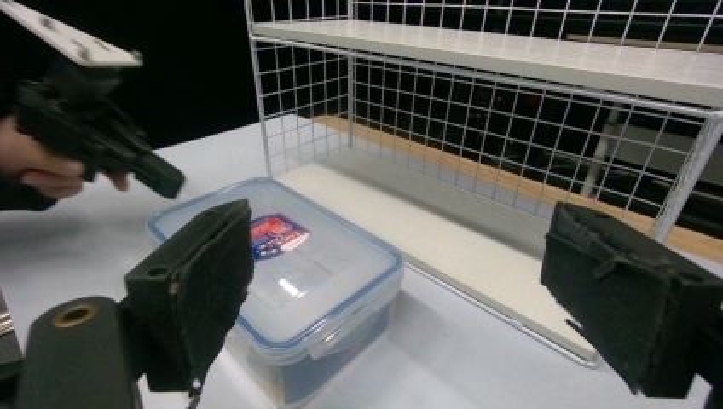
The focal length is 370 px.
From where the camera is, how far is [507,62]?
0.238m

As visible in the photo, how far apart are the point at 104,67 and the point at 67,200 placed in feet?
0.791

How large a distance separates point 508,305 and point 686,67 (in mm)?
199

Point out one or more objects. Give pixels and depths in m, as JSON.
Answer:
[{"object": "container", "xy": [292, 282], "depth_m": 0.243}]

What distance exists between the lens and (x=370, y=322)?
0.263 meters

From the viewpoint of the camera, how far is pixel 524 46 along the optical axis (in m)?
0.298

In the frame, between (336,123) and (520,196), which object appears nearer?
(520,196)

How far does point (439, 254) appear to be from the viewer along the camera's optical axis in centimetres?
35.5

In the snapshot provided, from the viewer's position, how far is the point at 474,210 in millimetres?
426

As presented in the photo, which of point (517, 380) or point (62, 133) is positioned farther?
point (62, 133)

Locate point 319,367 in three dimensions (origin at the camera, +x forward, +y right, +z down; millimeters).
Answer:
(238, -26, 105)

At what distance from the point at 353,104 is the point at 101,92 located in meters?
0.327

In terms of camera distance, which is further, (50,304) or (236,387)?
(50,304)

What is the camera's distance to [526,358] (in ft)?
0.896

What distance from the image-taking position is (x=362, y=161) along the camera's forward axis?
54.1cm

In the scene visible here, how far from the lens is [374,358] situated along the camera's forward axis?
0.272m

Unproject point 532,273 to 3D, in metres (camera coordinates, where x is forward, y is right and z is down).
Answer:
(0.333, 0.155, 0.063)

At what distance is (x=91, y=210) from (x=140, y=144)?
17.3 cm
